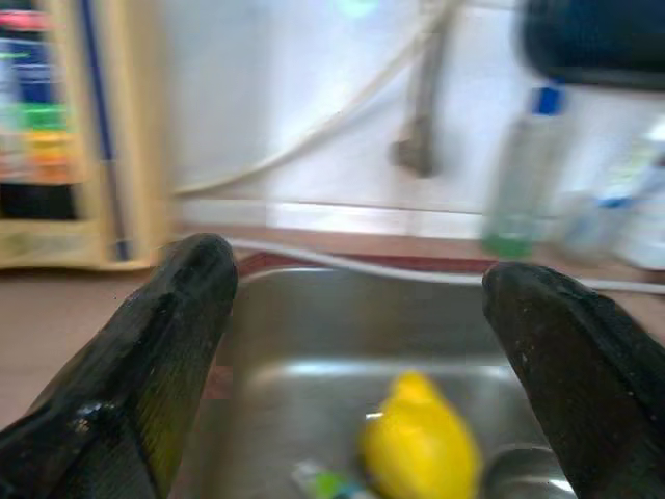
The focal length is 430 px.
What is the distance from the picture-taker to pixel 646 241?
51.8cm

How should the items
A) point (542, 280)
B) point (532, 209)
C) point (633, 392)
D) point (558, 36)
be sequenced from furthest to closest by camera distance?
point (532, 209) > point (558, 36) > point (542, 280) > point (633, 392)

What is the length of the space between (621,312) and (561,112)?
1.529 feet

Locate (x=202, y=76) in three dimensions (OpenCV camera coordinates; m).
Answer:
(-0.145, -0.187, 0.452)

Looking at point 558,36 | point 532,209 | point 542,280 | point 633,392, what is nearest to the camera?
point 633,392

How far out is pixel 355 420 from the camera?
0.461 m

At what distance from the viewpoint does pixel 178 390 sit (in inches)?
2.77

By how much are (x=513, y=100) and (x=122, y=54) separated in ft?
1.368

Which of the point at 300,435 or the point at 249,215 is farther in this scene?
the point at 249,215

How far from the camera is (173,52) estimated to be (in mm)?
439

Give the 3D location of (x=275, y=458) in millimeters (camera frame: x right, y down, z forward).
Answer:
(-59, 209, 411)

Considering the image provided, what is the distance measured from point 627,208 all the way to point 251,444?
501 millimetres

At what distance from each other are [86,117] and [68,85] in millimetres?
23

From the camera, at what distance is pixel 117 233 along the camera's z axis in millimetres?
345

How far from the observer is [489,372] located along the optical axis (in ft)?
1.735

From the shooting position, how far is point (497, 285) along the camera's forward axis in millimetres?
100

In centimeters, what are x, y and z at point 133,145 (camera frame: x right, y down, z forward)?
(-15.8, -8.0, 32.3)

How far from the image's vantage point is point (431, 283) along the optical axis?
482mm

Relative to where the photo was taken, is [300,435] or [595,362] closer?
[595,362]

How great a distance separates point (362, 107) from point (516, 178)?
196 mm

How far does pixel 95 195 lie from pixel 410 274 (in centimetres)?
32.2

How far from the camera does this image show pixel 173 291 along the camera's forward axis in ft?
0.242
